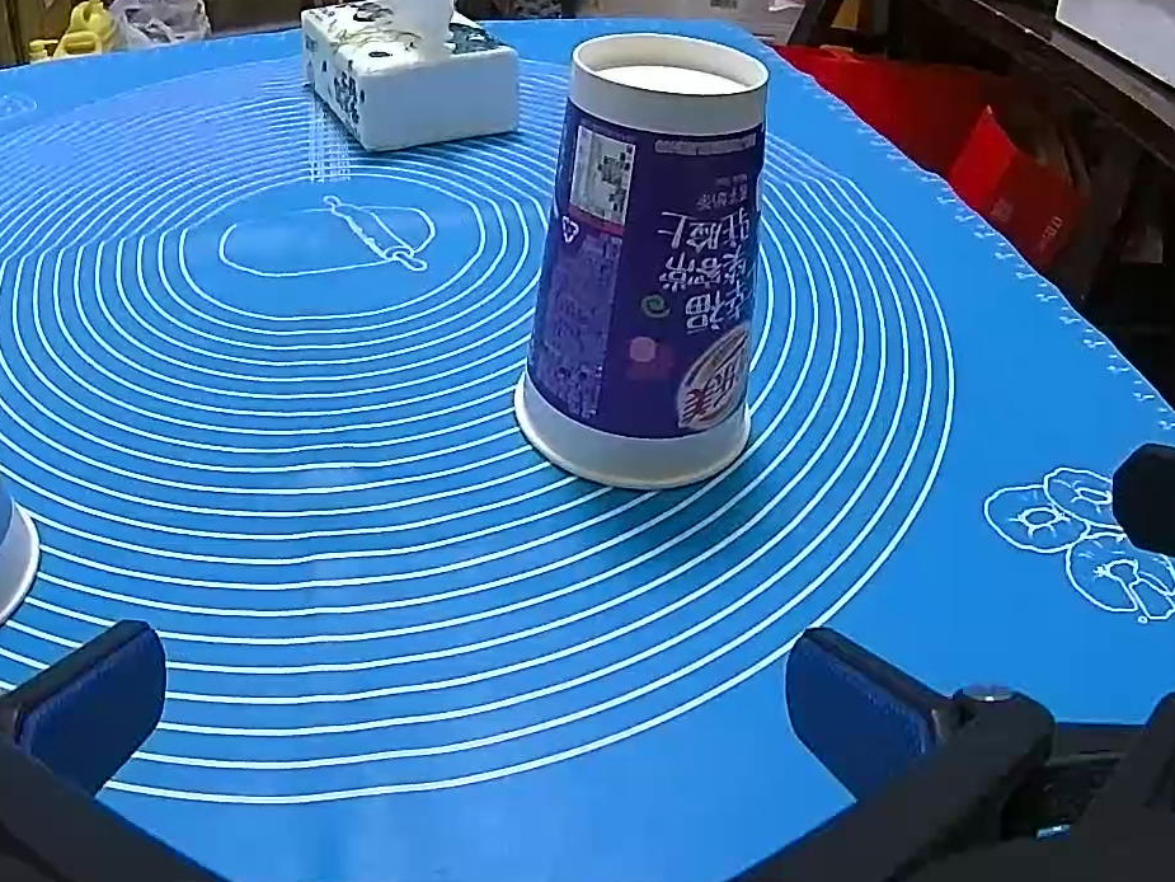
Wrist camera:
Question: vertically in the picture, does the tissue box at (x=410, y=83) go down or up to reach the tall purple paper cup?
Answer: down

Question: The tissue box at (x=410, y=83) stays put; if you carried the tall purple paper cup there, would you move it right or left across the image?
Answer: left

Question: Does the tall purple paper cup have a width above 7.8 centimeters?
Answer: no

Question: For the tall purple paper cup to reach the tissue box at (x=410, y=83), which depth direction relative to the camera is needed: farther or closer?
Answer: farther

